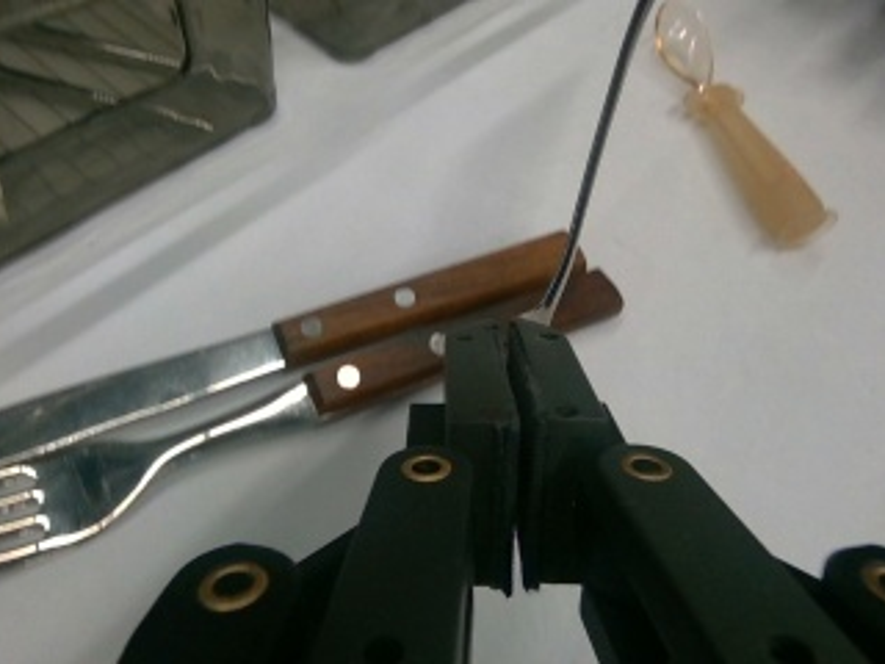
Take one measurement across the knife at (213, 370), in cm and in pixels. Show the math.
True size ≈ 1.2 cm
Edges: (206, 348), (220, 390)
Apparent size = √((220 - 206)² + (390 - 348)²) = 44 px
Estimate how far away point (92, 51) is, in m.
0.22
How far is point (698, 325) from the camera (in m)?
0.19
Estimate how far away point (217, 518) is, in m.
0.14
